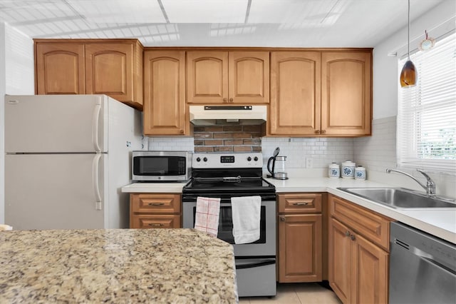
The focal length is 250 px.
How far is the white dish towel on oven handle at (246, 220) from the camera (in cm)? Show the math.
Opposite edges: (245, 196), (247, 243)
True span ~ 38.6 cm
Span in the image = sqrt((247 - 245)**2 + (243 - 196)**2) = 47 px
Depth = focal length * true span / span in the image = 250 * 38.6 / 47 = 205.3 cm
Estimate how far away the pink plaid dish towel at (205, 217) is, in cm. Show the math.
Opposite edges: (213, 197), (210, 235)
True span ~ 30.5 cm
Span in the image = sqrt((213 - 210)**2 + (235 - 197)**2) = 38 px
Depth = focal length * true span / span in the image = 250 * 30.5 / 38 = 200.7 cm
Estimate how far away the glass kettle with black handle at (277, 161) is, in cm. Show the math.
Opposite edges: (277, 147), (277, 179)
True span ~ 33.5 cm
Span in the image = 179 - 147 = 32 px
Depth = focal length * true span / span in the image = 250 * 33.5 / 32 = 261.7 cm
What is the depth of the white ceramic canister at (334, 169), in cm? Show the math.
Opposite edges: (334, 162), (334, 177)
True span ~ 16.6 cm
Span in the image = 177 - 162 = 15 px
Depth = focal length * true span / span in the image = 250 * 16.6 / 15 = 276.7 cm
